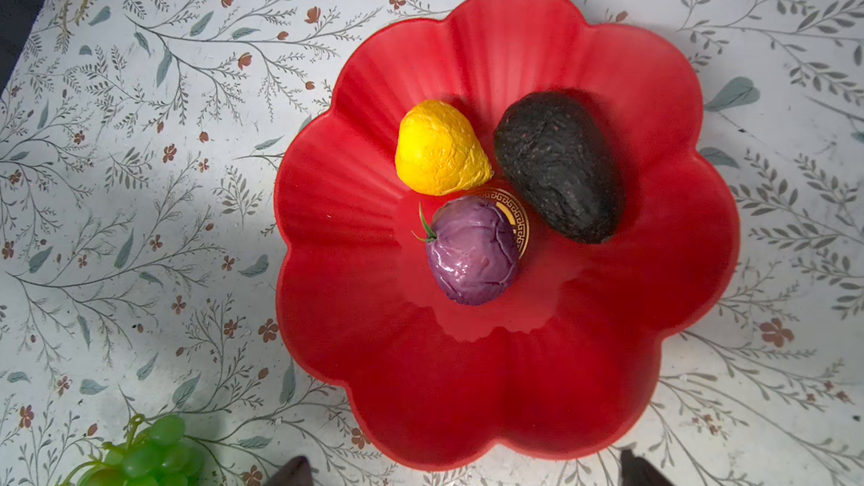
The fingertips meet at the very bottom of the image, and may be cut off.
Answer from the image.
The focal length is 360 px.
forward distance from the gripper tips along the tool axis to the fruit bowl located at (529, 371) (cm) = 9.9
the purple fruit left-right offset from the gripper axis (cm; use signs: + is right) = +0.3
the fruit bowl sideways correction (cm; positive means right) = +3.5
forward distance from the gripper tips along the tool axis to the purple fruit (cm) = 11.4
